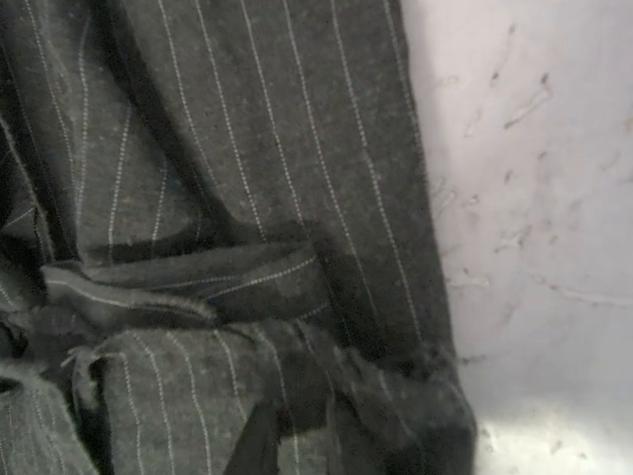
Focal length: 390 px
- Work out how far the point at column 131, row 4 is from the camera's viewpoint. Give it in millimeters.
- Maybe 96 millimeters.
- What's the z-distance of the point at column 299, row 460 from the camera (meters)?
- Depth: 0.109 meters.
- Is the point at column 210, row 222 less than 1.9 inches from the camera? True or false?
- False.
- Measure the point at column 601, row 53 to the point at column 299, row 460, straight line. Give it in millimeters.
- Close to 111 millimeters.
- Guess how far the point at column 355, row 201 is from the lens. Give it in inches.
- It's 3.7 inches away.
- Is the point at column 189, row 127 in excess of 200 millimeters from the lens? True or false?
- False.
